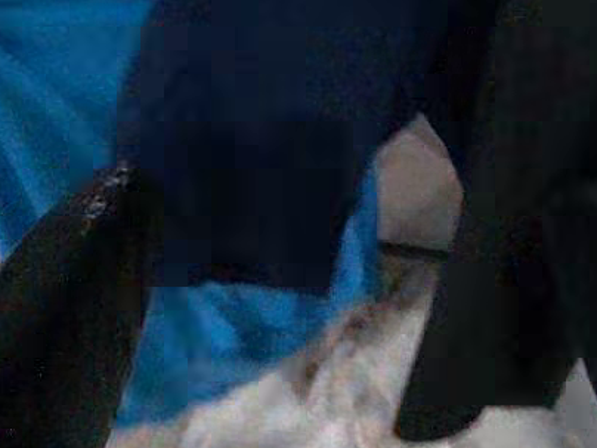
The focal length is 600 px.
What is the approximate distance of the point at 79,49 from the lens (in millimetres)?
380

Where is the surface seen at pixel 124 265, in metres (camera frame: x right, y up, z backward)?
(-0.023, -0.005, -0.082)

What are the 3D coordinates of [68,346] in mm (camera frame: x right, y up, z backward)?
(-26, -14, -68)

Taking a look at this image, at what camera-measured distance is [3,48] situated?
35.9 centimetres

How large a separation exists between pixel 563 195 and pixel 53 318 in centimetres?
7.7

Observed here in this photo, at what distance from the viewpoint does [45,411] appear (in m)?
0.065

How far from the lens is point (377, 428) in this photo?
823 mm

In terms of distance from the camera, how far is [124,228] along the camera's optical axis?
0.083 metres

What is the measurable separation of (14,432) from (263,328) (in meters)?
0.528

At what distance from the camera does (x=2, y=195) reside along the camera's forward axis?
39.3 cm

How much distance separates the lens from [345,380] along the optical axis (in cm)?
87.4

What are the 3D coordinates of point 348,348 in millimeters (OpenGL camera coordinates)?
(75, -184, -909)

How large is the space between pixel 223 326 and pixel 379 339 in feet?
1.351

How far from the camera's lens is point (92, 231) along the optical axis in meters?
0.076

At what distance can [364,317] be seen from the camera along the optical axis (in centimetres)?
94.0
